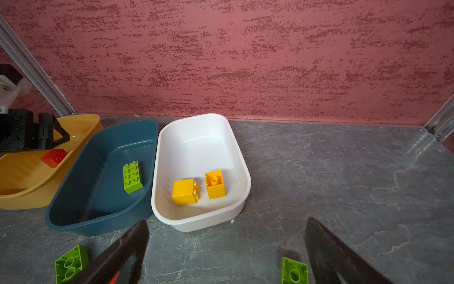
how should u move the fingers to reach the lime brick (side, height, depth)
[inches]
3.7 in right; 6.2 in down; 2.1 in forward
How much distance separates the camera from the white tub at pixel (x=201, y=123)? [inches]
~16.4 in
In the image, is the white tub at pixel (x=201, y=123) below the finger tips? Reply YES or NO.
NO
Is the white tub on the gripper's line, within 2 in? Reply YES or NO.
NO
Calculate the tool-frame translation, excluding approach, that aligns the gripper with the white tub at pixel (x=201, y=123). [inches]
2.2 in left; 2.7 in down
